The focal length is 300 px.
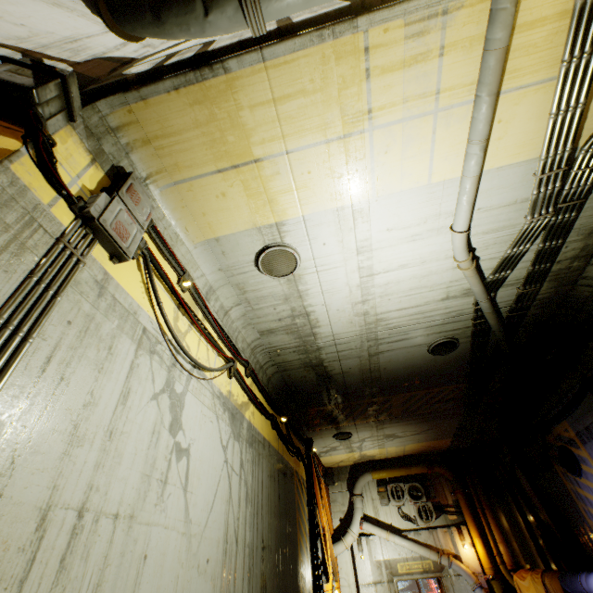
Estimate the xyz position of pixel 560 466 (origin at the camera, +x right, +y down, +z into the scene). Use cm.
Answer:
(827, 534, 930)

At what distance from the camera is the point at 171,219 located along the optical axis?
4707 millimetres

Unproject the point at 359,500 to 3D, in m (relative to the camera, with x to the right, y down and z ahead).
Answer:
(3.08, 10.05, 14.58)

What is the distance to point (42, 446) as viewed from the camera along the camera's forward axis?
2234mm

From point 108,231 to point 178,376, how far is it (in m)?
2.13

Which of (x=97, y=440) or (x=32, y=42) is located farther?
(x=32, y=42)

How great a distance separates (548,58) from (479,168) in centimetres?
132

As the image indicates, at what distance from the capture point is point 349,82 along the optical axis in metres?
3.67

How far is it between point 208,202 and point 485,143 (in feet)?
13.4

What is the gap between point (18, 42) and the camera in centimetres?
400

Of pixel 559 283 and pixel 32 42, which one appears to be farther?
pixel 559 283

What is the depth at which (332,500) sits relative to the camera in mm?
15391

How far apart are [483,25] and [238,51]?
9.21 ft

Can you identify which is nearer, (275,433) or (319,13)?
(319,13)

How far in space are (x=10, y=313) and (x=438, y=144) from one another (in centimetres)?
520

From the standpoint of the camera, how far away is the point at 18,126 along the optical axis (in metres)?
2.78

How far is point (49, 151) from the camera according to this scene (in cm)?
275

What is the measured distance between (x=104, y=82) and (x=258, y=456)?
280 inches

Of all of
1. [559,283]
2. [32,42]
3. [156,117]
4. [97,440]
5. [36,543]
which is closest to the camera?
[36,543]

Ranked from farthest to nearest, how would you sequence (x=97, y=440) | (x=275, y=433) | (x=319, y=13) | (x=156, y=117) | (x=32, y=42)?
(x=275, y=433) → (x=32, y=42) → (x=156, y=117) → (x=319, y=13) → (x=97, y=440)

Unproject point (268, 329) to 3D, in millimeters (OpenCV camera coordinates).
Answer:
(-678, 789, 7113)

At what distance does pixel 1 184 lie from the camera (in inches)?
92.4

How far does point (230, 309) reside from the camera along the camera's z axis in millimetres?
6355
